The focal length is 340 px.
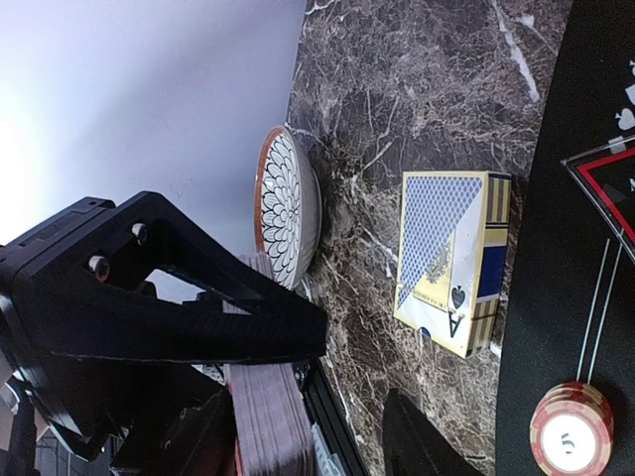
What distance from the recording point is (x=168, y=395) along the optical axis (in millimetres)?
135

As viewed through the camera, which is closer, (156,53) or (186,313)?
(186,313)

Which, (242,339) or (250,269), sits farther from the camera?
(250,269)

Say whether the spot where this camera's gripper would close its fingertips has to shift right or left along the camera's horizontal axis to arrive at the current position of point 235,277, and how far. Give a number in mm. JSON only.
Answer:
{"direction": "left", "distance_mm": 22}

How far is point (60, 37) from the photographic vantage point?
32.5 cm

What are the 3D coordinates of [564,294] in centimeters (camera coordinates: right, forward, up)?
(10.7, 11.3, -2.3)

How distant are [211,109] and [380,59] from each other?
0.307m

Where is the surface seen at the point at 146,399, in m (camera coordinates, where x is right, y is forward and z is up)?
(-0.073, 0.130, -0.073)

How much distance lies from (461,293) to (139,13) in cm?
49.0

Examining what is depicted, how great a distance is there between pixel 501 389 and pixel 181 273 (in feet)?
0.520

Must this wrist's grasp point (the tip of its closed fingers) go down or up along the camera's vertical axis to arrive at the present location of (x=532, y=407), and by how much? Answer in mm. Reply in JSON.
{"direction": "down", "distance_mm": 27}

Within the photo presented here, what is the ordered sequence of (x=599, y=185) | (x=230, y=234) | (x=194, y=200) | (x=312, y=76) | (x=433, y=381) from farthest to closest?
(x=230, y=234)
(x=194, y=200)
(x=312, y=76)
(x=433, y=381)
(x=599, y=185)

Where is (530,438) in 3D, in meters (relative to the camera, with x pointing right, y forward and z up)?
(0.097, 0.108, -0.087)

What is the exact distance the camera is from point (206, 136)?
48.6 centimetres

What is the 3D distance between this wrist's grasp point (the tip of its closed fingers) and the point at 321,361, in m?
0.292

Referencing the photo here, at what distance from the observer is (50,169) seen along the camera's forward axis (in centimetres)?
42.4

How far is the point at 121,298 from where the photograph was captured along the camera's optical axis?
70 mm

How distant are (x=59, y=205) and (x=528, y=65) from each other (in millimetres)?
624

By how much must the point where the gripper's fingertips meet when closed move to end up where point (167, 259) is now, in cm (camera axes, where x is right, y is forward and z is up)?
(-4.7, 1.3, 4.5)

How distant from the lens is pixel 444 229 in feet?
0.528

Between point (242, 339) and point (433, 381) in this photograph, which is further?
point (433, 381)

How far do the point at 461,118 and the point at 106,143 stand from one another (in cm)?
48.1

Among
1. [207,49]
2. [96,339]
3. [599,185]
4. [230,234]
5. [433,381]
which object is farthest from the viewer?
[230,234]

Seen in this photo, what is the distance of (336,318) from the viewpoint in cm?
33.1

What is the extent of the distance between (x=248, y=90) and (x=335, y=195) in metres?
0.253

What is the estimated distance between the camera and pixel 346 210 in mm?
306

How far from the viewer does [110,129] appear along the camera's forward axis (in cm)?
43.0
